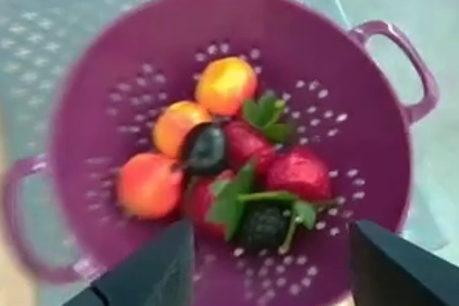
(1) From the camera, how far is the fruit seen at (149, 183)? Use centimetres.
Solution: 22.6 cm
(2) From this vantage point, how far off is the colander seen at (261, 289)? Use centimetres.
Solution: 20.9 cm
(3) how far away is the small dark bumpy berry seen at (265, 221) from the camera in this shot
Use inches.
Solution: 9.2 in
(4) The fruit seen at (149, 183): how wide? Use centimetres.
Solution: 2.9 cm
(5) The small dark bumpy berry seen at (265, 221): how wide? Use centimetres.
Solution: 2.3 cm
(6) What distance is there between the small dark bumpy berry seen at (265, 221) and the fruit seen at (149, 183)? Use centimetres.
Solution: 5.6 cm
